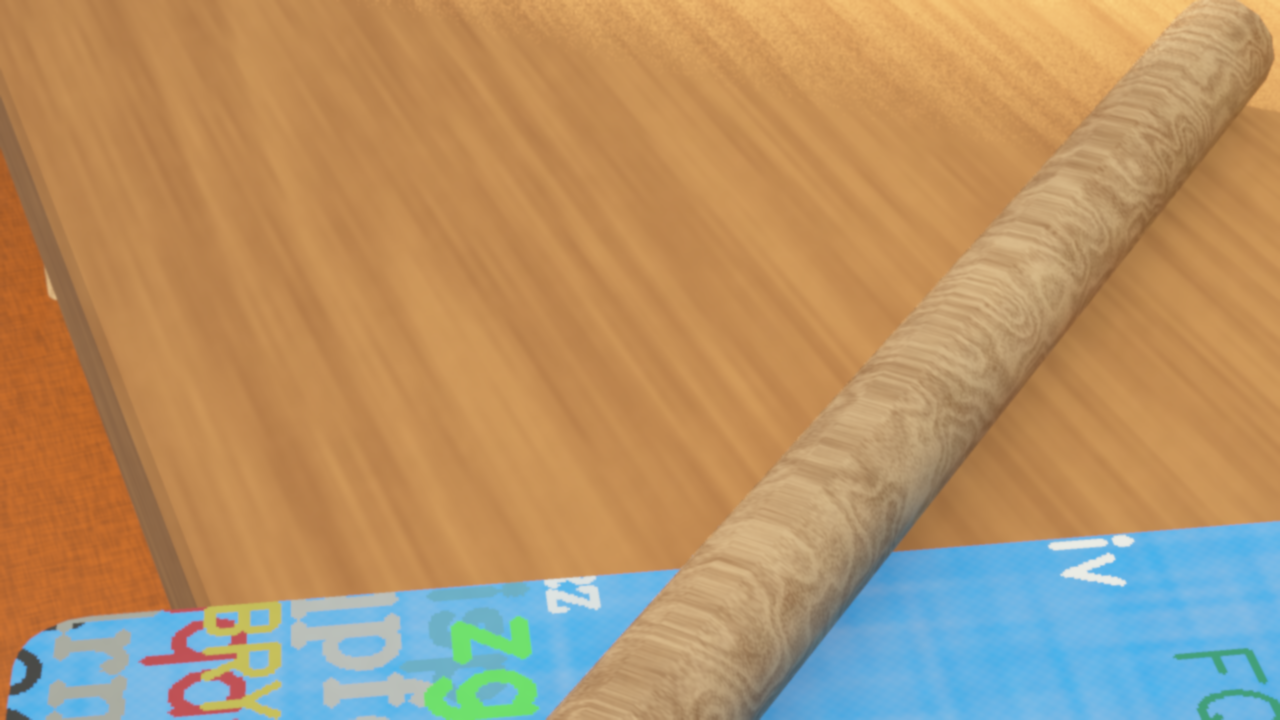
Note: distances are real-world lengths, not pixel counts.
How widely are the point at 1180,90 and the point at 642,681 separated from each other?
0.740 feet

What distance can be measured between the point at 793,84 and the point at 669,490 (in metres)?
0.17

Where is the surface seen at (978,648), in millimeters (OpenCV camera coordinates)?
(56, 48, 421)

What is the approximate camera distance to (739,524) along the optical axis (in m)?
0.41

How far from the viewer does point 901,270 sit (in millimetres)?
526

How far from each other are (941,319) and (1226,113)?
0.12 metres

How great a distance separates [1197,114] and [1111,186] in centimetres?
4.4

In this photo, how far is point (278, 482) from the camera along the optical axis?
0.46m

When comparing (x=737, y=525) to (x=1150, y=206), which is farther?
(x=1150, y=206)

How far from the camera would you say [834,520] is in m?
0.41

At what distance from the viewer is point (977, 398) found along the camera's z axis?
45.0cm

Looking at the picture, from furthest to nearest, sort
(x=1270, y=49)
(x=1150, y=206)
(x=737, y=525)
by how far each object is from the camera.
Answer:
(x=1270, y=49) > (x=1150, y=206) > (x=737, y=525)

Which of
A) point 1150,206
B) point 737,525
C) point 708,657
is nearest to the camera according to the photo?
point 708,657

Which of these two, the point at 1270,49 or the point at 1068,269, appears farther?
the point at 1270,49

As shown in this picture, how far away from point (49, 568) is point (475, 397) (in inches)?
51.15

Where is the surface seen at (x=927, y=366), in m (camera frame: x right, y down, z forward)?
(0.051, 0.001, 0.447)

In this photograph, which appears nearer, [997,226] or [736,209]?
[997,226]

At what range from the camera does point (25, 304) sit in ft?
6.62

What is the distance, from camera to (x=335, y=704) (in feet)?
1.35

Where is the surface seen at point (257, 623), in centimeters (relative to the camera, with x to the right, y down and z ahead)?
(-6.5, 4.5, 42.9)

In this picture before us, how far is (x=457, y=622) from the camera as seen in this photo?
1.406 feet

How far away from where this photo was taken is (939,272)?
525 millimetres
